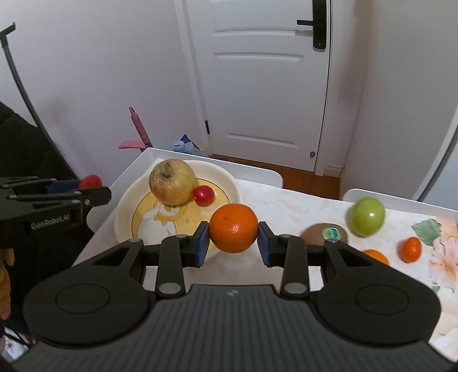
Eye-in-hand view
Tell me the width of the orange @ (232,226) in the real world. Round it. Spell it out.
three centimetres
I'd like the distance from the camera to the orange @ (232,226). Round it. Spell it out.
twelve centimetres
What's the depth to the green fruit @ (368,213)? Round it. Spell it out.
twenty-five centimetres
